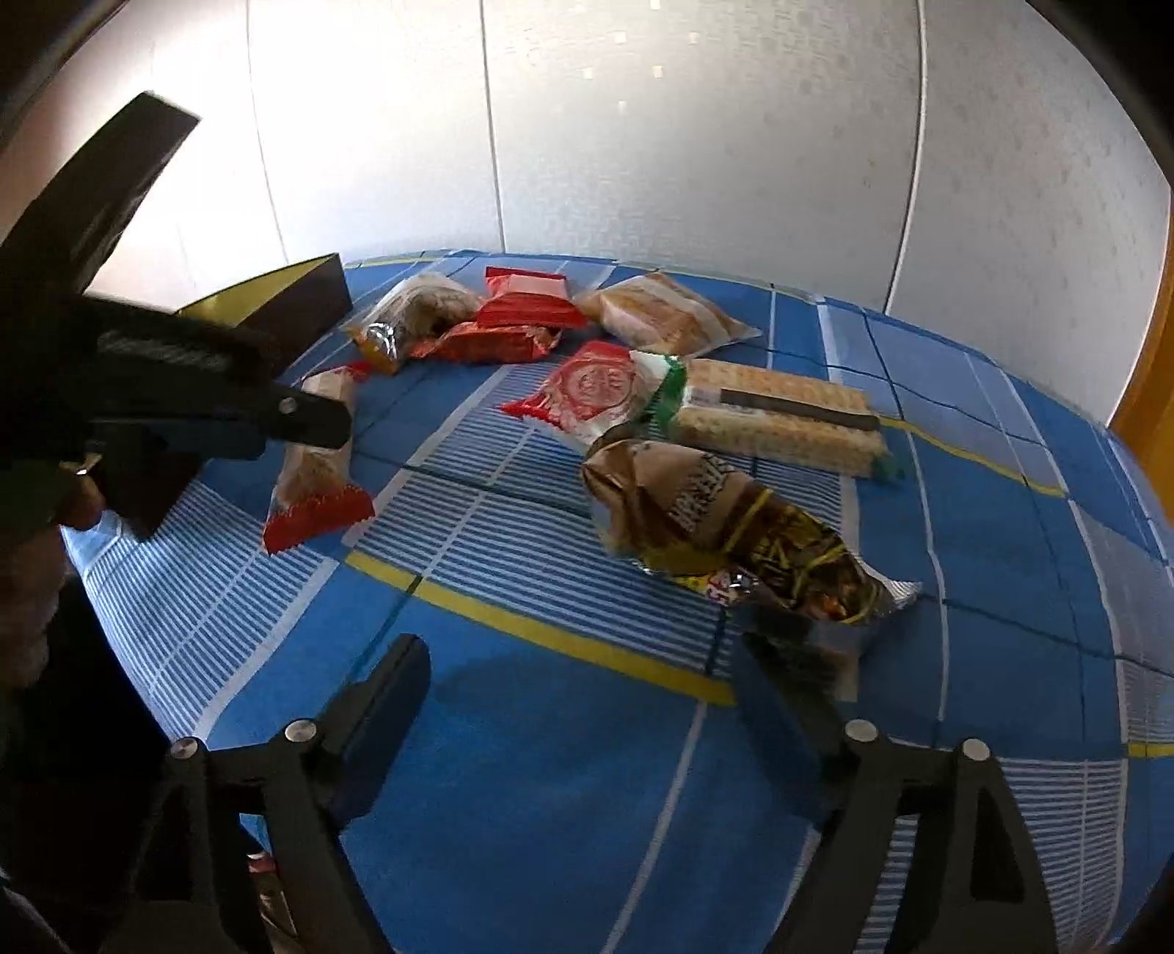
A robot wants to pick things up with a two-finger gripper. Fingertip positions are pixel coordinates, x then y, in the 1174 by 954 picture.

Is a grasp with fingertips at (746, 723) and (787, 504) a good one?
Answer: Yes

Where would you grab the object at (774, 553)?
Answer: [[779, 727], [848, 544]]

